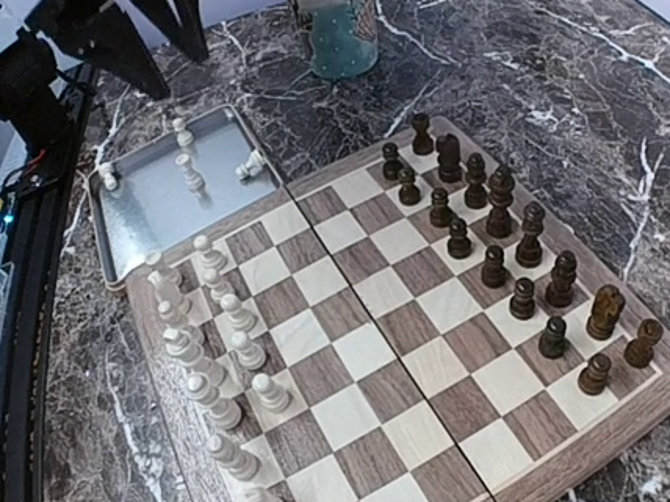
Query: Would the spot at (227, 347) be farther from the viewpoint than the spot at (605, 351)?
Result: yes
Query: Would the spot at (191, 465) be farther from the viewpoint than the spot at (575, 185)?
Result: no
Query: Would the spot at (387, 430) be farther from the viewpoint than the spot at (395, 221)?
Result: no
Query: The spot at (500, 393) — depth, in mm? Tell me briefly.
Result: The spot at (500, 393) is at a depth of 274 mm.
